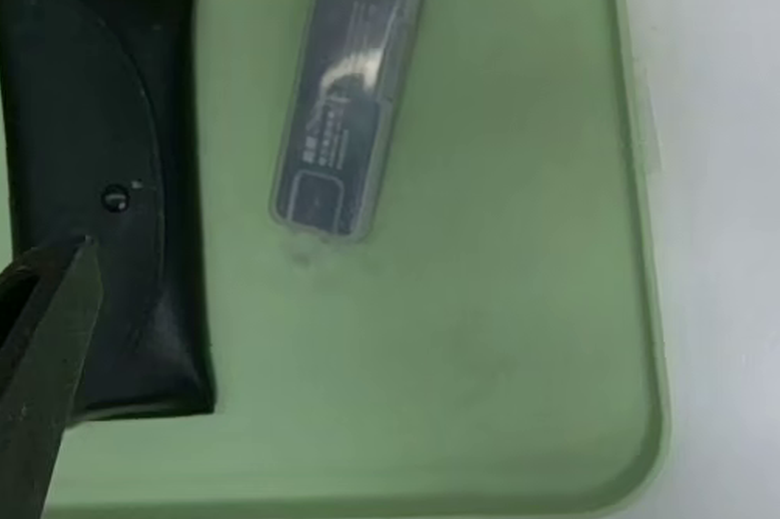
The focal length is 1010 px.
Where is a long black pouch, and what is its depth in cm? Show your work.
Location: (90, 24)
Opposite edges: (9, 192), (195, 183)
Size in pixels = sqrt((195 - 9)^2 + (192 - 183)^2) = 186 px
Physical size: about 6.8 cm
Depth = focal length * physical size / size in pixels = 1010 * 6.8 / 186 = 36.9 cm
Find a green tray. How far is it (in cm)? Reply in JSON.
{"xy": [435, 353], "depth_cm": 35.8}
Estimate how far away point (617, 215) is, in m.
0.331
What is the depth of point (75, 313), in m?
0.112
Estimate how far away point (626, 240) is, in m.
0.331
